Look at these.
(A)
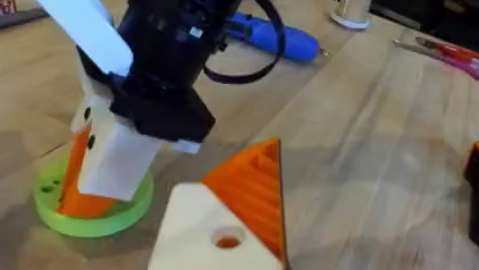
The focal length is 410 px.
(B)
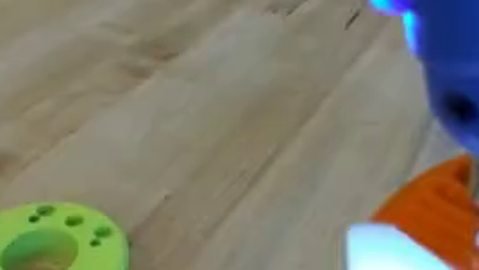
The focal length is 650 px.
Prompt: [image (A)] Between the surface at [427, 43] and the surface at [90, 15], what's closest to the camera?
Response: The surface at [90, 15]

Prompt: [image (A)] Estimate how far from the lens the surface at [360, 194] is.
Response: About 41.7 centimetres

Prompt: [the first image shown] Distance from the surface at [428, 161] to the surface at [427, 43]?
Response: About 40.8 centimetres

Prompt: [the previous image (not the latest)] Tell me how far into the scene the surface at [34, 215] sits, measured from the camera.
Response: About 33.7 centimetres

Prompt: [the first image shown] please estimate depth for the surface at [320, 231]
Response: About 36.8 centimetres

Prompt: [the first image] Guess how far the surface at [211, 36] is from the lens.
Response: About 26.1 centimetres

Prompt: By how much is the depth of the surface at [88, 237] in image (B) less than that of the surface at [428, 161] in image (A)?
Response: 11.7 centimetres

